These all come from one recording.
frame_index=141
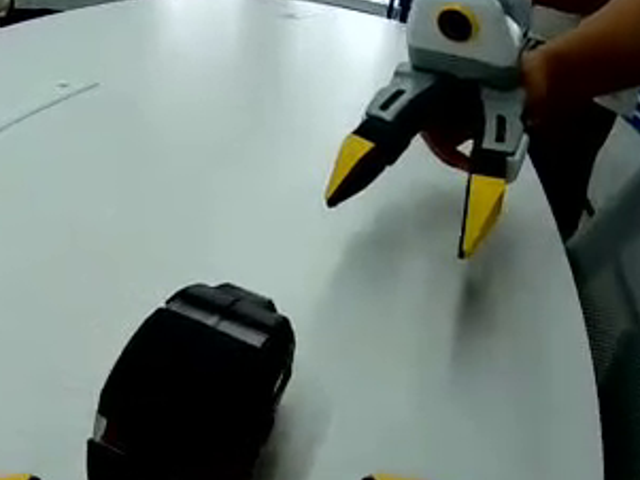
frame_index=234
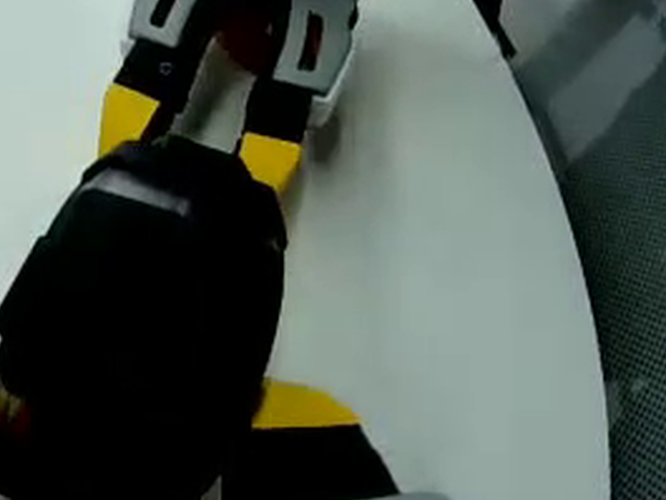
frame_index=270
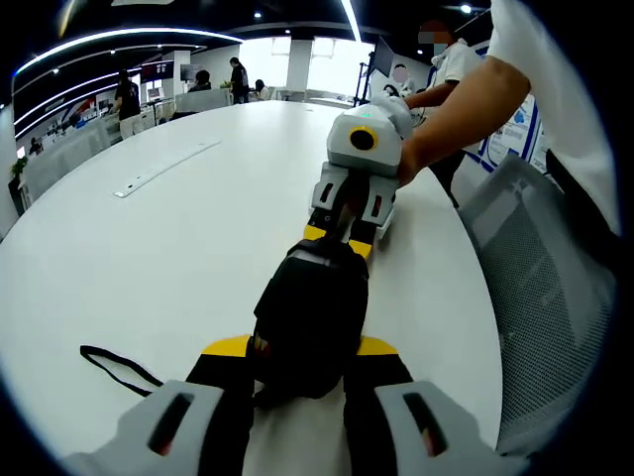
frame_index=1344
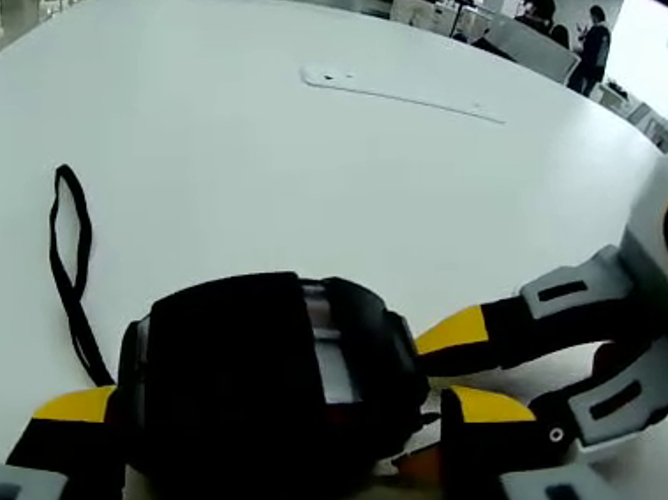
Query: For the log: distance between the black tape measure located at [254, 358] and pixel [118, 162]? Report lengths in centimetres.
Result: Roughly 21.1 cm.
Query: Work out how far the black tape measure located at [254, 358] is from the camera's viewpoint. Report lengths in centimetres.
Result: Roughly 6.9 cm.
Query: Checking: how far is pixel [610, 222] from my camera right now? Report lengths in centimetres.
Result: Roughly 36.0 cm.
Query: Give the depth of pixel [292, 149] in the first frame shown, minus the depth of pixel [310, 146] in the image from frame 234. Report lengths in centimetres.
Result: 18.1 cm.
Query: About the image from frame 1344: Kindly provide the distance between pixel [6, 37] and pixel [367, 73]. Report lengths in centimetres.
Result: Roughly 381.2 cm.
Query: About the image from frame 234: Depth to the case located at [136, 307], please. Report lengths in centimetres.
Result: Roughly 7.4 cm.
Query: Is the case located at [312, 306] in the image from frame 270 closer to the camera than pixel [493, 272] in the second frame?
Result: Yes.
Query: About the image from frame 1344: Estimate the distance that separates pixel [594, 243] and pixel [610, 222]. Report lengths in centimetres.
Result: Roughly 9.2 cm.
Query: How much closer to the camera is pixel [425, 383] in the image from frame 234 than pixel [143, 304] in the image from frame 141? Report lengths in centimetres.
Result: 3.4 cm.
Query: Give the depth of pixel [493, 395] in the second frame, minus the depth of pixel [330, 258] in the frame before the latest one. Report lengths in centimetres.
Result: 12.0 cm.
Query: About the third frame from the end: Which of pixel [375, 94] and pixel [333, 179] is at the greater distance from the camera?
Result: Pixel [375, 94].
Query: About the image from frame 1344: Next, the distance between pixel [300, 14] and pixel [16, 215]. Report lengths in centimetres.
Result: Roughly 70.8 cm.
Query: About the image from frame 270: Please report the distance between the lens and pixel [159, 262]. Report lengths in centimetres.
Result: Roughly 17.0 cm.
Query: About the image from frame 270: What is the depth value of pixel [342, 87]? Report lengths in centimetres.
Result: Roughly 409.6 cm.
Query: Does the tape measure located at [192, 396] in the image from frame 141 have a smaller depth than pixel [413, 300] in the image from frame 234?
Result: Yes.
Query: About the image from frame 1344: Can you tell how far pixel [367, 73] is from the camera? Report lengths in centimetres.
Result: Roughly 45.4 cm.
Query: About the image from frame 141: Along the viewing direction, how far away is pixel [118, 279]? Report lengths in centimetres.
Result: Roughly 23.7 cm.
